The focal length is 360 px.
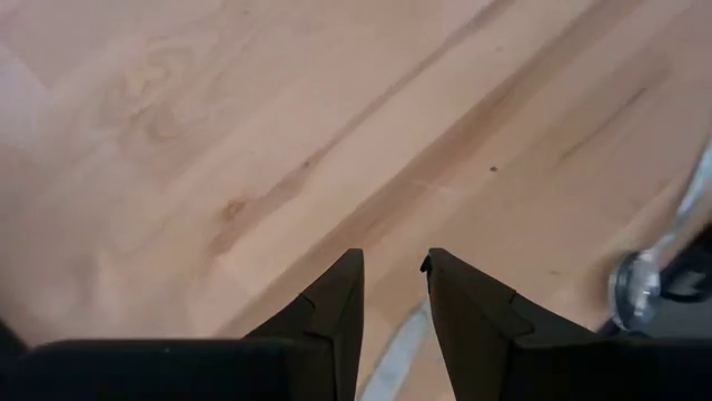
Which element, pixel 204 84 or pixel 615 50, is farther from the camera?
pixel 615 50

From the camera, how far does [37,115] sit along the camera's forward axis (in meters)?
0.228

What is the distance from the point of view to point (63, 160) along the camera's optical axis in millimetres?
229

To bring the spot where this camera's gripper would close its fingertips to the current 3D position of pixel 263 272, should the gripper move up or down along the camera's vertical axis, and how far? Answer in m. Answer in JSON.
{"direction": "down", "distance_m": 0.027}

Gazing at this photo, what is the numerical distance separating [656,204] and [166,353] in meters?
0.335

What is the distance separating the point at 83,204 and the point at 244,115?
11.8cm

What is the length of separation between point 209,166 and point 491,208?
196 mm

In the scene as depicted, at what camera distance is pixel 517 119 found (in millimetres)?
257

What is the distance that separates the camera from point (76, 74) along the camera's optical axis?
0.229 meters

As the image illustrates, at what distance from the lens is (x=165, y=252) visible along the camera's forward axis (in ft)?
0.774

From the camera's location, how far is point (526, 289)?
259mm

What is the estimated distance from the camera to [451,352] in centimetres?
8.5

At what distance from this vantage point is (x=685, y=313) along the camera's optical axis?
26.0 centimetres

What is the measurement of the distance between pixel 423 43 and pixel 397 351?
0.215 metres

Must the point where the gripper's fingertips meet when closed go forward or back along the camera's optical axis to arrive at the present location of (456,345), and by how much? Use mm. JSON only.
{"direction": "back", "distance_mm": 29}

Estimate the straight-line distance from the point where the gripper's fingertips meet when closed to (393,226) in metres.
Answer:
0.141

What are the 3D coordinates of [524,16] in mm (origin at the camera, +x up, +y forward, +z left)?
(135, 256, -119)

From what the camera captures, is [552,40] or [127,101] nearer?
[127,101]

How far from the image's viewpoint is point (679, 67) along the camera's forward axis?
26.7 centimetres

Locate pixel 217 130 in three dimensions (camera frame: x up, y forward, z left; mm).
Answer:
(49, 238, 94)

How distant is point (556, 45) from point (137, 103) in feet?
0.961

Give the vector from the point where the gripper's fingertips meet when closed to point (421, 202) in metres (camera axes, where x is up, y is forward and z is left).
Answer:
(0.020, 0.142, -0.033)

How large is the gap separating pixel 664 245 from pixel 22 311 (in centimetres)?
44.8

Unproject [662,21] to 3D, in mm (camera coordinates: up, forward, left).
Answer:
(135, 265, -226)
